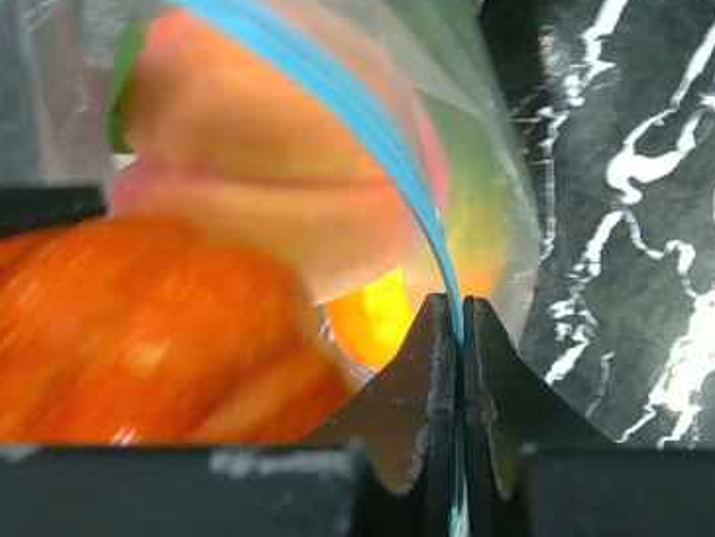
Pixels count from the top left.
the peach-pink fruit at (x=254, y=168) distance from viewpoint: 170 millimetres.
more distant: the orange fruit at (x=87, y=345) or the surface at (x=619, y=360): The surface at (x=619, y=360).
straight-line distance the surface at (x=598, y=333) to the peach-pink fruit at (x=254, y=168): 171 millimetres.
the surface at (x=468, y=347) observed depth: 116 millimetres.
